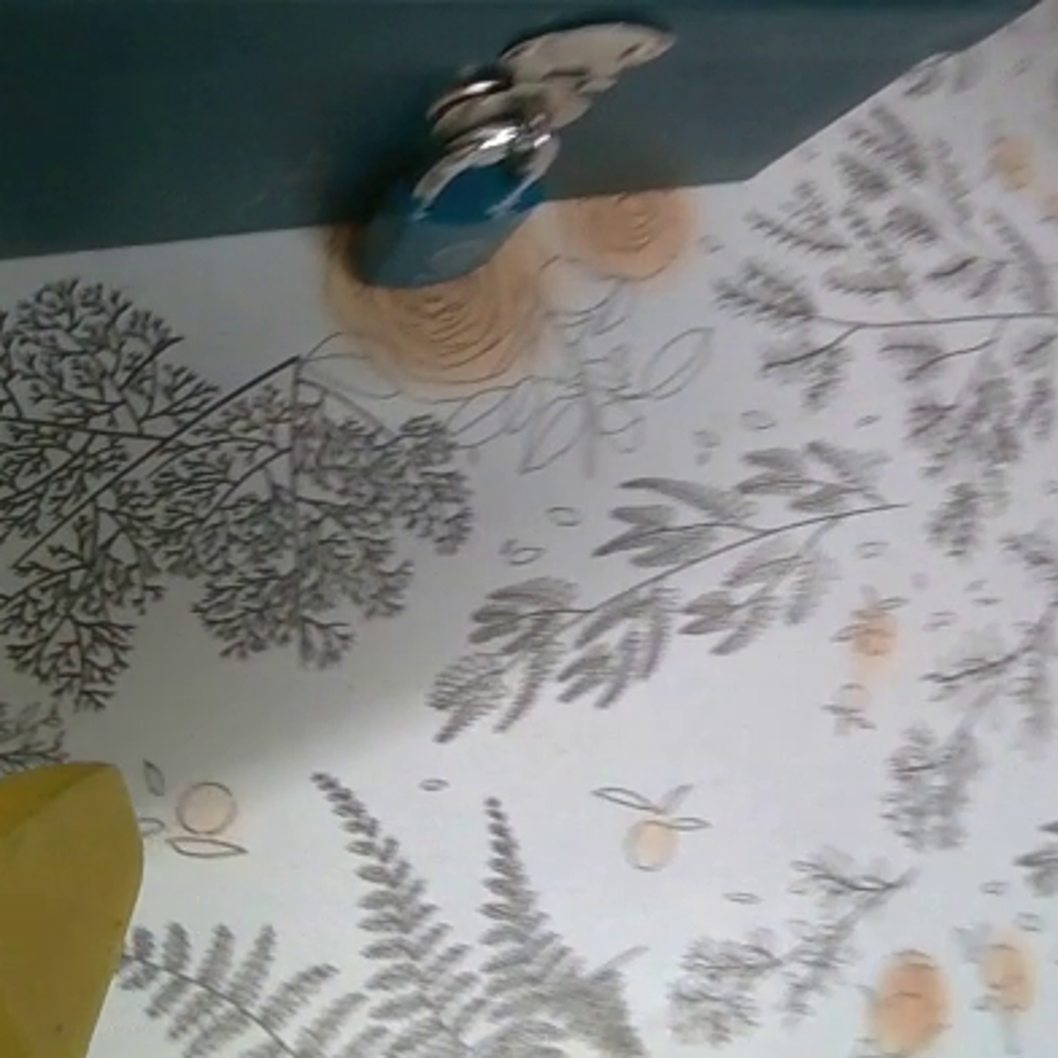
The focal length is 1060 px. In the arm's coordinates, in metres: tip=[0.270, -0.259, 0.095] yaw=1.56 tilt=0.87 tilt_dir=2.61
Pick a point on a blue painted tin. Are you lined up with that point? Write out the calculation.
Blue painted tin: pixel (66, 109)
Going straight down, the gripper lands at: (374, 773)
Offset right in the picture ≈ -0.053 m
Offset up in the picture ≈ 0.070 m
Picture right, in the arm's axes = (cos(yaw), sin(yaw)) = (cos(1.56), sin(1.56)) = (0.011, 1.000)
Picture up, in the arm's axes = (-sin(yaw), cos(yaw)) = (-1.000, 0.011)
Move = offset right * picture right + offset up * picture up = -0.053 * (0.011, 1.000) + 0.070 * (-1.000, 0.011) = (-0.071, -0.052) m
Target = tip + move = (0.270, -0.259) + (-0.071, -0.052) = (0.199, -0.311) m
Distance to move = sqrt((-0.071)^2 + (-0.052)^2) = 0.088 m
Lined up (within 0.02 m)? 0.088 >= 0.02, so no
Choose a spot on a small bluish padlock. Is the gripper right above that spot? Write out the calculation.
Small bluish padlock: pixel (452, 217)
Going straight down, the gripper lands at: (374, 773)
Offset right in the picture ≈ -0.001 m
Offset up in the picture ≈ 0.080 m
Picture right, in the arm's axes = (cos(yaw), sin(yaw)) = (cos(1.56), sin(1.56)) = (0.011, 1.000)
Picture up, in the arm's axes = (-sin(yaw), cos(yaw)) = (-1.000, 0.011)
Move = offset right * picture right + offset up * picture up = -0.001 * (0.011, 1.000) + 0.080 * (-1.000, 0.011) = (-0.080, 0.000) m
Target = tip + move = (0.270, -0.259) + (-0.080, 0.000) = (0.190, -0.259) m
Distance to move = sqrt((-0.080)^2 + 0.000^2) = 0.080 m
Lined up (within 0.02 m)? 0.080 >= 0.02, so no
